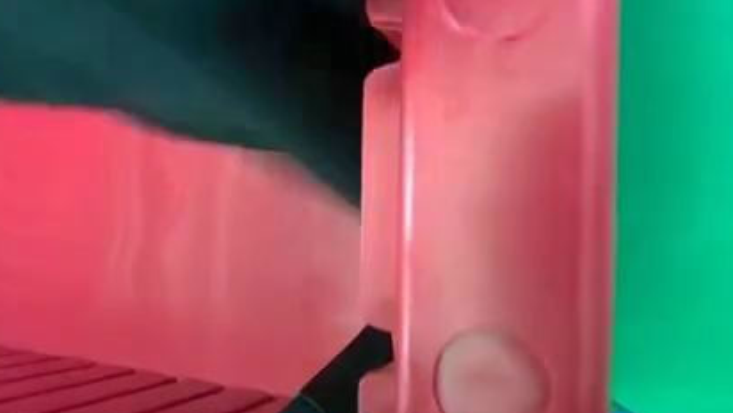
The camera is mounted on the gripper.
Which is closer to the camera if you compare the spot at (424, 161) and the spot at (719, 289)?
=> the spot at (424, 161)
What depth does the camera see the spot at (563, 47) at, in cm?
=> ~6.0 cm
The spot at (641, 376) and the spot at (436, 219): which one is nearer to the camera?
=> the spot at (436, 219)
Checking: how far is the spot at (436, 104) from my camera right now, in cm?
=> ~6.3 cm
distance from camera to the spot at (497, 13), in cm?
=> ~6.2 cm
Could you tell me how far apart the spot at (497, 13) and the spot at (641, 376) really are, in cm?
=> ~18.3 cm
